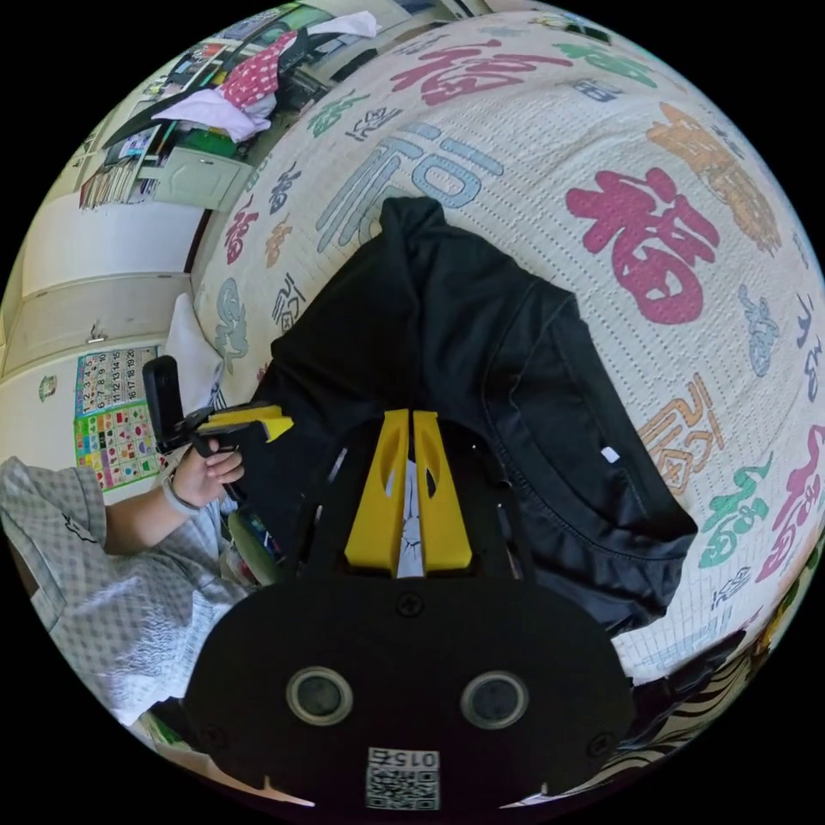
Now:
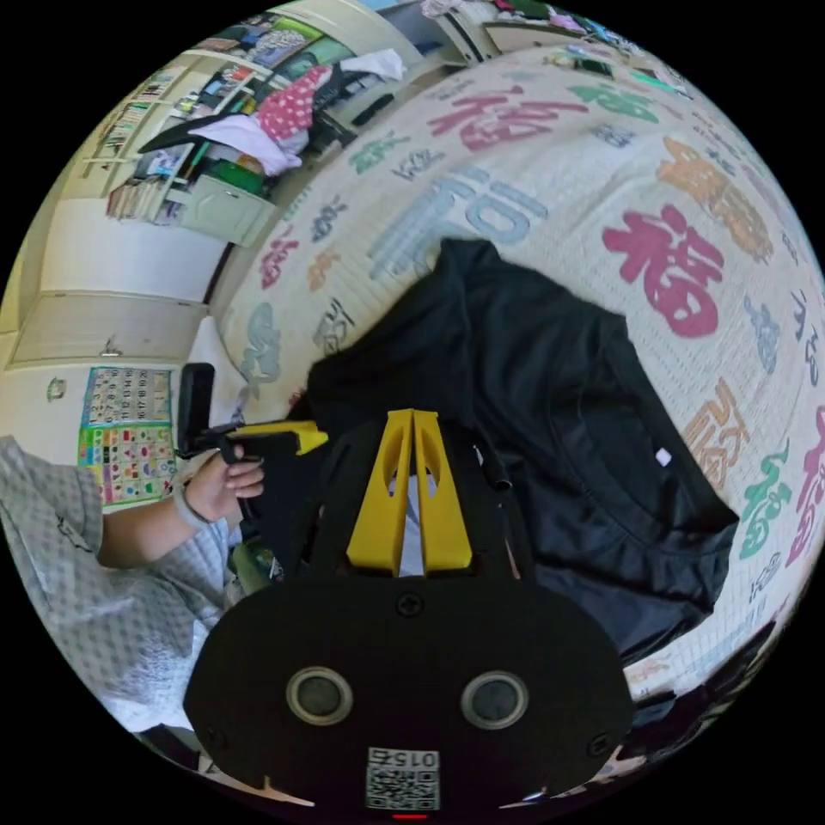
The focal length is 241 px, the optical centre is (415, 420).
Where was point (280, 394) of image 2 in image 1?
[250, 368]
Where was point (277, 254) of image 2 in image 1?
[239, 227]
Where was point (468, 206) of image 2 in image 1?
[415, 167]
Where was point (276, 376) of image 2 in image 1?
[245, 352]
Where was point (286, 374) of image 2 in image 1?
[253, 349]
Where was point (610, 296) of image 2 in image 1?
[568, 267]
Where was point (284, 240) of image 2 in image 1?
[246, 211]
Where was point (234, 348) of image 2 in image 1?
[207, 324]
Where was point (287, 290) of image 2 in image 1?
[248, 265]
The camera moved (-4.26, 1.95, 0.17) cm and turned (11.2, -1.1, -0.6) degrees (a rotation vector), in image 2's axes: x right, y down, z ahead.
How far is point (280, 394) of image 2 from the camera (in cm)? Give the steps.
Match in image 1: (250, 368)
Lens distortion: too large to triangulate
Estimated depth ≈ 30.4 cm
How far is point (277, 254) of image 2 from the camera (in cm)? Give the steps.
Match in image 1: (239, 227)
Lens distortion: too large to triangulate
Estimated depth ≈ 31.1 cm
